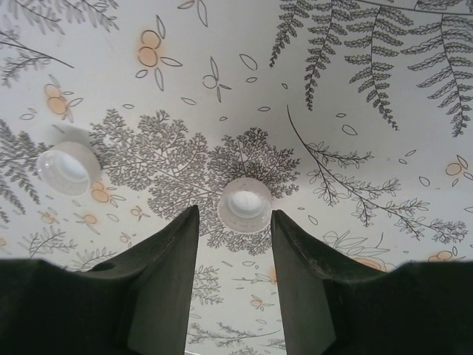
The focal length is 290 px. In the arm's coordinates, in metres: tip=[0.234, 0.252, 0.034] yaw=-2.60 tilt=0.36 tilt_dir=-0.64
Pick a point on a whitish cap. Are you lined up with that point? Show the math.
Whitish cap: pixel (244, 203)
Spot straight below the gripper: (238, 198)
Offset right in the image ≈ 0.004 m
Offset up in the image ≈ -0.003 m
Image right, in the arm's axes = (cos(yaw), sin(yaw)) = (cos(-2.60), sin(-2.60)) = (-0.857, -0.516)
Image up, in the arm's axes = (-sin(yaw), cos(yaw)) = (0.516, -0.857)
Move = offset right × image right + offset up × image up = 0.004 × (-0.857, -0.516) + (-0.003) × (0.516, -0.857) = (-0.005, 0.001) m
Target = tip + move = (0.234, 0.252) + (-0.005, 0.001) = (0.229, 0.253) m
Distance to move = √((-0.005)² + 0.001²) = 0.005 m
Lined up (within 0.02 m)? 0.005 < 0.02, so yes
